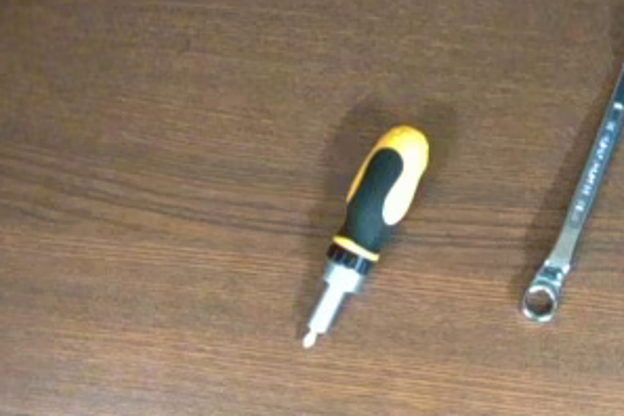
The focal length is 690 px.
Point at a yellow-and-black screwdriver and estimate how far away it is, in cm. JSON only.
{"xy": [383, 185], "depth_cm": 32.6}
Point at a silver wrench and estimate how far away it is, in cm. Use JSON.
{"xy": [547, 284], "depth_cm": 34.2}
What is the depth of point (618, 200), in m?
0.352
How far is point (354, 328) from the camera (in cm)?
35.2
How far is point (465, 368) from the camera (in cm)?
34.9
